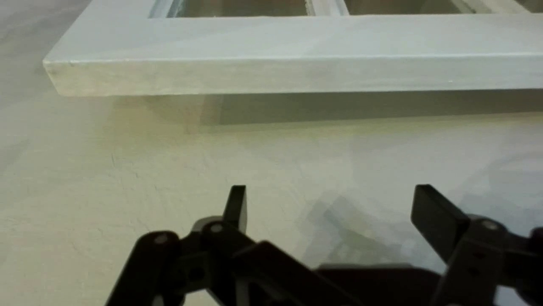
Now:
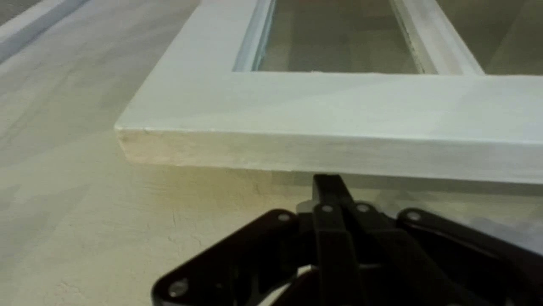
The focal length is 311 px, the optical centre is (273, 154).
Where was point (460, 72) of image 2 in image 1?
[329, 13]
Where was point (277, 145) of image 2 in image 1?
[182, 70]
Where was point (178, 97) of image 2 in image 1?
[99, 38]
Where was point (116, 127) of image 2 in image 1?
[44, 62]
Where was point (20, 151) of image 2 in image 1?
out of view
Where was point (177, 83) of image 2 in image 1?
[98, 28]
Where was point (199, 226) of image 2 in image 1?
[136, 163]
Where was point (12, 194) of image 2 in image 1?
out of view
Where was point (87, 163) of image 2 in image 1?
[25, 123]
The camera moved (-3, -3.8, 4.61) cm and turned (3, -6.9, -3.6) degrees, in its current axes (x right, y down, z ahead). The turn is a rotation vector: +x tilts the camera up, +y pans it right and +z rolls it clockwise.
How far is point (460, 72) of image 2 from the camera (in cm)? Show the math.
Match in image 1: (329, 13)
Lens distortion: small
Corrected for the turn = (329, 13) rotated by (-3, 6.9, 3.6) degrees = (375, 33)
Disparity in x = 375 - 460 = -85 px
Pixels from centre = 375 - 273 = 102 px
Depth = (focal length * move right - pixels from centre * move ahead) / disparity = (311 * (-3) - 102 * 4.61) / (-85) = (-933 - 470.22) / (-85) = -1403.22 / (-85) = 16.5 cm
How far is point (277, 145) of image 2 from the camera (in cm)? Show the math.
Match in image 1: (182, 70)
Lens distortion: small
Corrected for the turn = (182, 70) rotated by (-3, 6.9, 3.6) degrees = (227, 85)
Disparity in y = 85 - 145 = -60 px
Pixels from centre = 85 - 154 = -69 px
Depth = (focal length * move down - pixels from centre * move ahead) / disparity = (311 * (-3.8) - (-69) * 4.61) / (-60) = (-1181.8 - (-318.09)) / (-60) = -863.71 / (-60) = 14.4 cm
